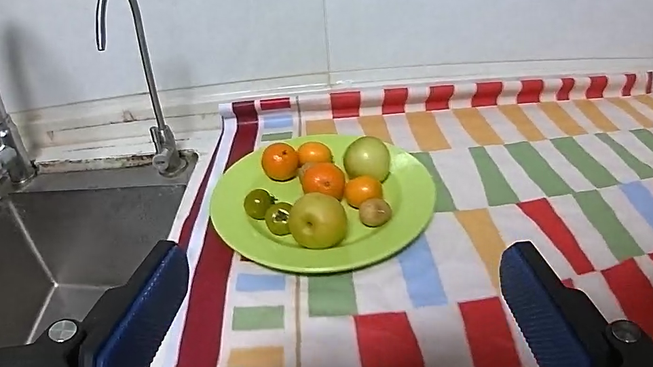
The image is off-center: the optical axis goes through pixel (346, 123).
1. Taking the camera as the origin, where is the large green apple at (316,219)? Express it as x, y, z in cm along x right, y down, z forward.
(-2.2, 7.1, 33.1)
